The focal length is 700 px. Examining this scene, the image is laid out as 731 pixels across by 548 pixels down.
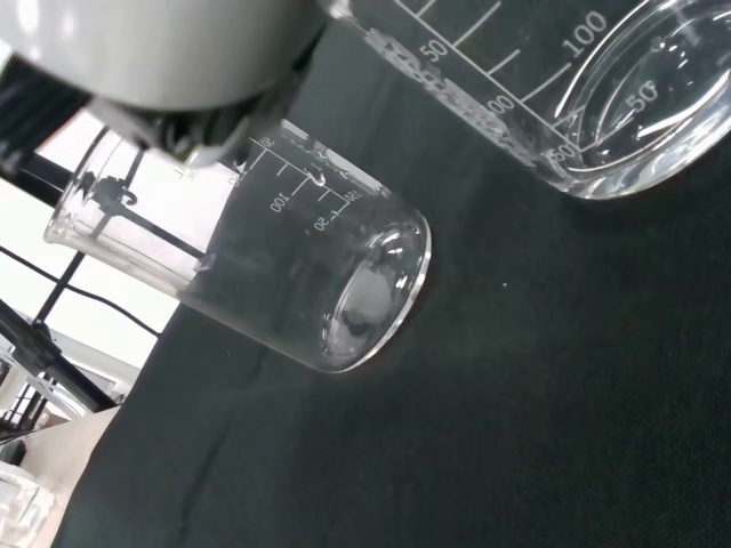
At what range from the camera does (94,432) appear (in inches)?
21.92

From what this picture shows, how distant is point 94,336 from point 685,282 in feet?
7.395

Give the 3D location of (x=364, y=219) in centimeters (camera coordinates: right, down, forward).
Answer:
(-0.1, -1.8, 21.8)

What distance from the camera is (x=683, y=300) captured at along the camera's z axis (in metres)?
0.125

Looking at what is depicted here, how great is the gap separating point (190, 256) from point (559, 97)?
10.8cm

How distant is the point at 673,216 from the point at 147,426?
0.338m

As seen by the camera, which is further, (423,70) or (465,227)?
(465,227)

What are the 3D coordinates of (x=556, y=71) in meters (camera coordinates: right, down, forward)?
(0.036, -0.039, 0.134)

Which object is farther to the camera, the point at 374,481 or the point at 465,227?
the point at 465,227

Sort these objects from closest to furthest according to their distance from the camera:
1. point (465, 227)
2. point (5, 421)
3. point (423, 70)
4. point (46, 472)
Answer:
point (423, 70), point (465, 227), point (46, 472), point (5, 421)

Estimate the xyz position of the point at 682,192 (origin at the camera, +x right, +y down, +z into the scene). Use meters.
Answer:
(0.062, -0.016, 0.138)

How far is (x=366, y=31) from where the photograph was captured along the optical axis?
133mm

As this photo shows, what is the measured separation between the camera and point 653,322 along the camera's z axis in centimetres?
12.8

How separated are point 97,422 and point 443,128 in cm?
43.1

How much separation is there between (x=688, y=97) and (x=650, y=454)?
0.071 m

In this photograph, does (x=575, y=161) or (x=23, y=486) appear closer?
(x=575, y=161)

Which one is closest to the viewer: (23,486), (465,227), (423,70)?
(423,70)

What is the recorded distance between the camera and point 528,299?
6.40 inches

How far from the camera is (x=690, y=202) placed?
0.444 feet

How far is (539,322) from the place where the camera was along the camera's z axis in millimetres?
155

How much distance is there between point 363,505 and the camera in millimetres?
176

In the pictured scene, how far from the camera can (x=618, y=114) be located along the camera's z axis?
0.143 meters

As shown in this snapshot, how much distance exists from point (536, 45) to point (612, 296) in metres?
0.051
